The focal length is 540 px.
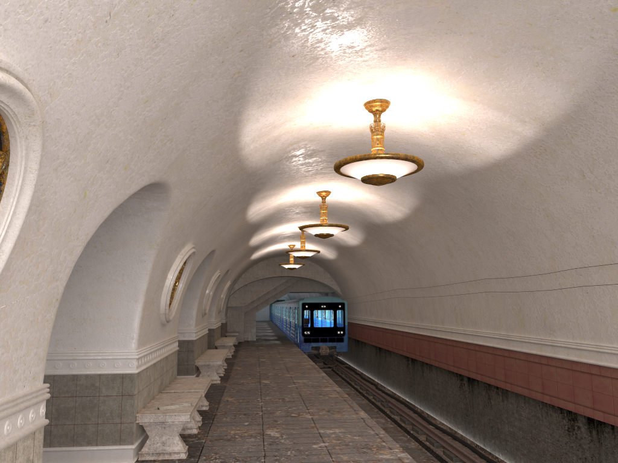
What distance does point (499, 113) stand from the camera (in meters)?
5.75

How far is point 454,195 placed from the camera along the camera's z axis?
27.8ft

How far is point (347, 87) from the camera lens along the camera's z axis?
5.55 meters

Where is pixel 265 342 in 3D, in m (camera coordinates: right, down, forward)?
(-2.03, 5.23, 25.12)

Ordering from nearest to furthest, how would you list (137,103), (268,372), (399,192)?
(137,103), (399,192), (268,372)

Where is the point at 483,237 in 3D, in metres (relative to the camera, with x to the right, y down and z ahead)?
(2.87, 0.10, 8.79)

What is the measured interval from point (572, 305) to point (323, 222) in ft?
16.4

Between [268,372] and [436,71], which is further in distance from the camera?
[268,372]

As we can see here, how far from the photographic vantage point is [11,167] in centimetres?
236

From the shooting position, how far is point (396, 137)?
7.25m

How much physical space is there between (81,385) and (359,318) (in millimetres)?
16524

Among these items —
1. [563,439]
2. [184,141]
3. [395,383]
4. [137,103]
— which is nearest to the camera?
[137,103]

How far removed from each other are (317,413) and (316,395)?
1738 millimetres

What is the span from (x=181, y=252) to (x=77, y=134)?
15.6ft

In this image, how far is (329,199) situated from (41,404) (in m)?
8.73

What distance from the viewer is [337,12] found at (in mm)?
3964

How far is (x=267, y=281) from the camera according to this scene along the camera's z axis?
25.7 metres

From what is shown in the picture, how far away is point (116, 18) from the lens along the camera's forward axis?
98.1 inches

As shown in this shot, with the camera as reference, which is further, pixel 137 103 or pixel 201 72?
pixel 201 72

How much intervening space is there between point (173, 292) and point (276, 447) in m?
2.81

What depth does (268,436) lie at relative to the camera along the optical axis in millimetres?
7101

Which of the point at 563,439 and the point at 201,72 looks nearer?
the point at 201,72

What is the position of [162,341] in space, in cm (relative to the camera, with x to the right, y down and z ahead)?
(-212, 159, 775)
